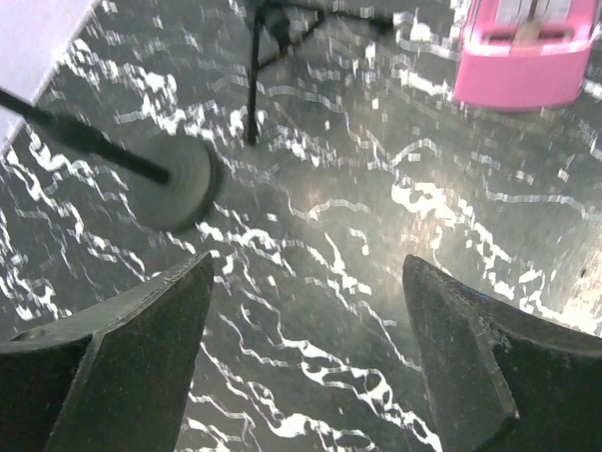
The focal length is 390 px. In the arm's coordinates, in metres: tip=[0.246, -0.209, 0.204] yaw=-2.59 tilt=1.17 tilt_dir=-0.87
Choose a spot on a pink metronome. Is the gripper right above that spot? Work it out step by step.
Pink metronome: pixel (526, 33)
Going straight down, the gripper lands at: (382, 297)
Offset right in the image ≈ 0.118 m
Offset up in the image ≈ 0.168 m
Image right, in the arm's axes = (cos(yaw), sin(yaw)) = (cos(-2.59), sin(-2.59)) = (-0.852, -0.524)
Image up, in the arm's axes = (-sin(yaw), cos(yaw)) = (0.524, -0.852)
Move = offset right · image right + offset up · image up = 0.118 · (-0.852, -0.524) + 0.168 · (0.524, -0.852) = (-0.013, -0.205) m
Goal = tip + move = (0.246, -0.209) + (-0.013, -0.205) = (0.233, -0.414) m
Length of the move = √((-0.013)² + (-0.205)²) = 0.205 m
Lined up (within 0.02 m)? 0.205 ≥ 0.02, so no
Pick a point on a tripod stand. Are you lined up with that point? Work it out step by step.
Tripod stand: pixel (267, 7)
Going straight down, the gripper lands at: (382, 297)
Offset right in the image ≈ -0.074 m
Offset up in the image ≈ 0.237 m
Image right, in the arm's axes = (cos(yaw), sin(yaw)) = (cos(-2.59), sin(-2.59)) = (-0.852, -0.524)
Image up, in the arm's axes = (-sin(yaw), cos(yaw)) = (0.524, -0.852)
Move = offset right · image right + offset up · image up = -0.074 · (-0.852, -0.524) + 0.237 · (0.524, -0.852) = (0.187, -0.163) m
Goal = tip + move = (0.246, -0.209) + (0.187, -0.163) = (0.433, -0.372) m
Length of the move = √(0.187² + (-0.163)²) = 0.248 m
Lined up (within 0.02 m)? 0.248 ≥ 0.02, so no
